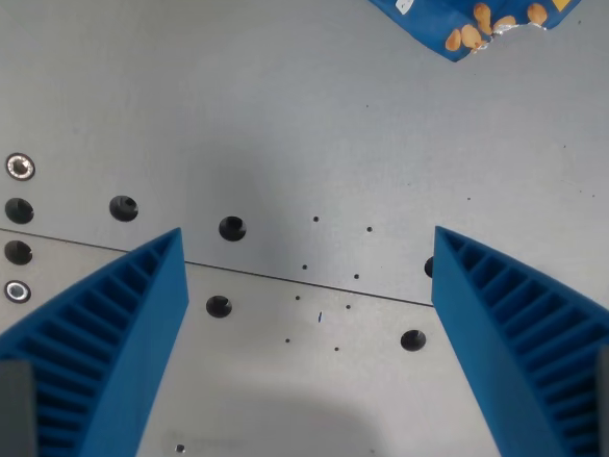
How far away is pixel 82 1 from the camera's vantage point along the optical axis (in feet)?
1.165

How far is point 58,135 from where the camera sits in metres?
0.388

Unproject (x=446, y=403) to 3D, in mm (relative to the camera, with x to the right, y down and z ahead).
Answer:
(107, 132, 474)

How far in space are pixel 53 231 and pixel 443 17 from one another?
0.275 metres

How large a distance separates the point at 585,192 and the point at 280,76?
0.675 feet

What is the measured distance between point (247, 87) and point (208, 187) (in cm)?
6.9

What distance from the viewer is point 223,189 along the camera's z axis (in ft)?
1.320

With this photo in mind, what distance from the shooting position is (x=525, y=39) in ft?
1.187

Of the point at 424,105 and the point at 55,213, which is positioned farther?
the point at 55,213

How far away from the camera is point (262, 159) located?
39.4 cm

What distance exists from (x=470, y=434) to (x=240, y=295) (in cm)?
21.3

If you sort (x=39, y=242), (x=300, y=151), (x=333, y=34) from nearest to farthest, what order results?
(x=333, y=34)
(x=300, y=151)
(x=39, y=242)

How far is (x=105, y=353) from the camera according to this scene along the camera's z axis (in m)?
0.111

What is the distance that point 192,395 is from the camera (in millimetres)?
472

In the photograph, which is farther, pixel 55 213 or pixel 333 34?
pixel 55 213

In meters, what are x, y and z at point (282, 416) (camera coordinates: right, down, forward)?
(-0.017, 0.144, 0.480)

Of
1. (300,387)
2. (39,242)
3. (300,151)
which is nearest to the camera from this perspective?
(300,151)

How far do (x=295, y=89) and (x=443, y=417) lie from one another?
274 millimetres

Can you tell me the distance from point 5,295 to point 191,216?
144mm

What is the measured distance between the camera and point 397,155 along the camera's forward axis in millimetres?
392

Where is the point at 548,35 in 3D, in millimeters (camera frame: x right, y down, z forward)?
(139, -110, 361)

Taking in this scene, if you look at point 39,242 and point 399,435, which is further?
point 399,435

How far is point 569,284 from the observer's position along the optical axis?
16.94 inches
